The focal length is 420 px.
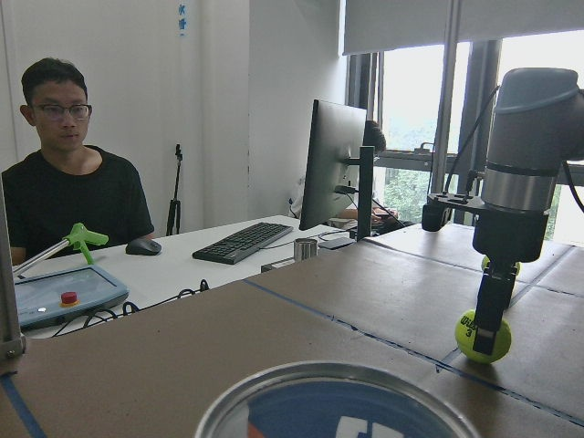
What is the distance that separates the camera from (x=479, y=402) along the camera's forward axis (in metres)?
0.465

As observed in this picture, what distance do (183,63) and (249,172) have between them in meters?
0.768

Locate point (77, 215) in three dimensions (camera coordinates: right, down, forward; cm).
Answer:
(-68.2, -1.8, 134.3)

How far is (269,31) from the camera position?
2405mm

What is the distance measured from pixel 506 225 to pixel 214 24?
237.3 centimetres

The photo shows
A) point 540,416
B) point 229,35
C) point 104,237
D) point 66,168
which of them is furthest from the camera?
point 229,35

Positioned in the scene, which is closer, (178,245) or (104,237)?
(104,237)

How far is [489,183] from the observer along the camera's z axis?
1.483 ft

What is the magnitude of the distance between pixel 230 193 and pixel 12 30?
1.356 meters

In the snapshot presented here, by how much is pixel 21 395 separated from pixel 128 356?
0.393 feet

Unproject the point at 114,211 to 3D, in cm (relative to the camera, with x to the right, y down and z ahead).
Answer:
(-59.8, -3.4, 142.8)

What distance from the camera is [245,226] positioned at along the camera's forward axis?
64.06 inches

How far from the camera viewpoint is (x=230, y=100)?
96.56 inches

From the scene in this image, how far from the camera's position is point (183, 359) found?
53.5 centimetres

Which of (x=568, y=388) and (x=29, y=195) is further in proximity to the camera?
(x=29, y=195)

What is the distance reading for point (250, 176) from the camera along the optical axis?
97.50 inches

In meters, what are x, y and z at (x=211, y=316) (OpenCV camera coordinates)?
(-0.125, 0.146, 0.654)

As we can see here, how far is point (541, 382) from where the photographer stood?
1.656ft

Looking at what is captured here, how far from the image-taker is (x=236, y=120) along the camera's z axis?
2450mm

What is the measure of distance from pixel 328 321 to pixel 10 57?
223.0cm

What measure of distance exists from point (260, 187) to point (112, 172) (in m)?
1.194

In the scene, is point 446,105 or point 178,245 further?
point 178,245

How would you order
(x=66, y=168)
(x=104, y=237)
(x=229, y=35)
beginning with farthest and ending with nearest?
(x=229, y=35) → (x=66, y=168) → (x=104, y=237)
